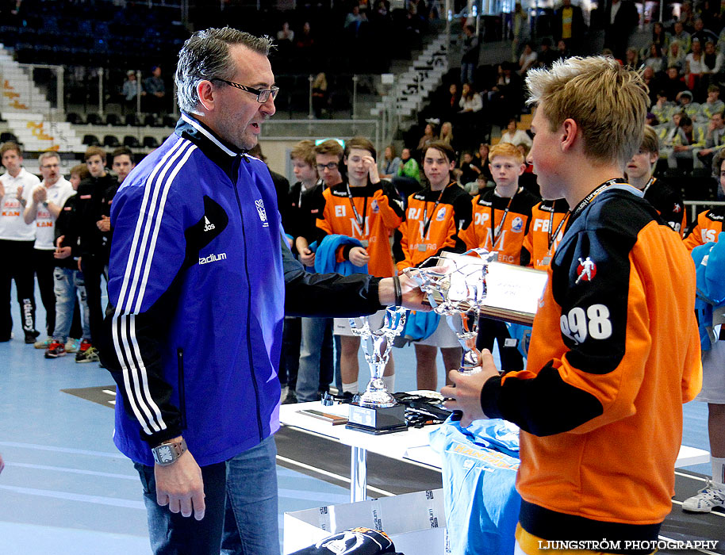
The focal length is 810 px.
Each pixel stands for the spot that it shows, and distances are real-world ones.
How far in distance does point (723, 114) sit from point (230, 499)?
35.1 ft

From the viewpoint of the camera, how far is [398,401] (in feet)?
10.6

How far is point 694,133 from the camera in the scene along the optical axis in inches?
444

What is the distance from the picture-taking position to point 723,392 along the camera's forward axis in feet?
12.4

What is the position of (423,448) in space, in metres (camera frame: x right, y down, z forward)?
(0.21, 0.60, 2.83)

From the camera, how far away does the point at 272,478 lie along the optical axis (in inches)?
81.9

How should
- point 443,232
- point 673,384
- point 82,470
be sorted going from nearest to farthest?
1. point 673,384
2. point 82,470
3. point 443,232

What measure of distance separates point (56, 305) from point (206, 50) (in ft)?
19.7

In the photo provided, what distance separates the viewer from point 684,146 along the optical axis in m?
10.9

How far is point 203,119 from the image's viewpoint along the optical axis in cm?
198

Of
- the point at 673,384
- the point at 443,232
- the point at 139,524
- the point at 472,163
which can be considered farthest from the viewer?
the point at 472,163

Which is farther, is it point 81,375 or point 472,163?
point 472,163

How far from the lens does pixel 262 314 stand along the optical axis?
2.01m

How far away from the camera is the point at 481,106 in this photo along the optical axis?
15.3 m

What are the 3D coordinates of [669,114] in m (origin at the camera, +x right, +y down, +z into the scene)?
(4.49, -2.38, 11.83)

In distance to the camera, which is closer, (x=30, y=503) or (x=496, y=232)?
(x=30, y=503)

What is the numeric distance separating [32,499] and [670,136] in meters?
10.0

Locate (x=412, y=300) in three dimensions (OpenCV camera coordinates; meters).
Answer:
(0.15, 0.07, 2.37)

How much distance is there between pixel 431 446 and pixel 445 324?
8.02 ft

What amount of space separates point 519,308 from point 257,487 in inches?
44.4

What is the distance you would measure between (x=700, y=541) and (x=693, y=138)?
29.4 feet

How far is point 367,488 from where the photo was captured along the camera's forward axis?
162 inches

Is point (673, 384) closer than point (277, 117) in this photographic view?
Yes
